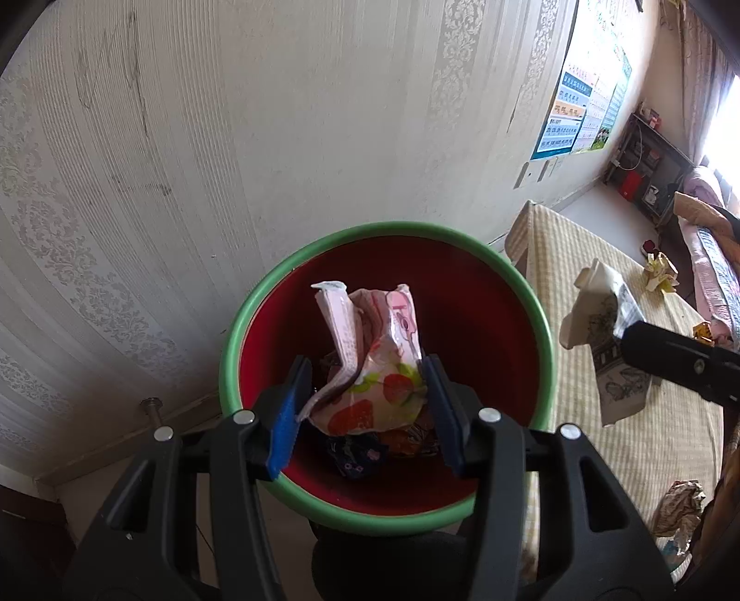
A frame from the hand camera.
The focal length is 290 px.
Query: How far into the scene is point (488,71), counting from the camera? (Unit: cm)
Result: About 32.4 centimetres.
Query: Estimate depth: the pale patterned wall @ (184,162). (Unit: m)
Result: About 0.209 metres.
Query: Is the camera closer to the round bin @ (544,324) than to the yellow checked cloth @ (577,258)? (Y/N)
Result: Y.
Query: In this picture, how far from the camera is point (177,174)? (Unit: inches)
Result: About 8.3 inches.
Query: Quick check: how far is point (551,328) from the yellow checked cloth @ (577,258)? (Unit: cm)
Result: About 15.3 centimetres.
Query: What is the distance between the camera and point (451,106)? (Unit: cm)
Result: About 34.8 centimetres.
